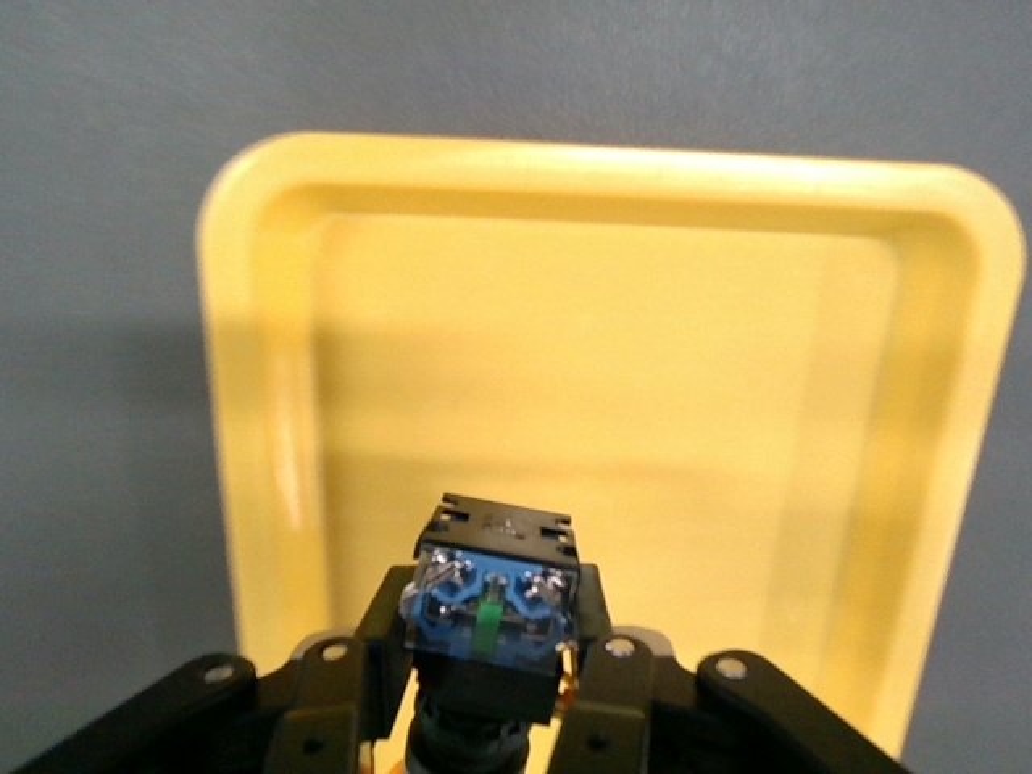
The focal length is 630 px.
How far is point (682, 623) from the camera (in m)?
0.27
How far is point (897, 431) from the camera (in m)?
0.24
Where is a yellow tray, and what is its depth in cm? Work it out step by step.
Pixel: (721, 358)
Opposite edges: (210, 366), (972, 466)
Size in the image = √((972 − 210)² + (466 − 366)²) = 769 px
Actual size ≈ 26.7 cm
Depth = focal length × actual size ÷ size in the image = 630 × 26.7 ÷ 769 = 21.9 cm
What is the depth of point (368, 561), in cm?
25.5
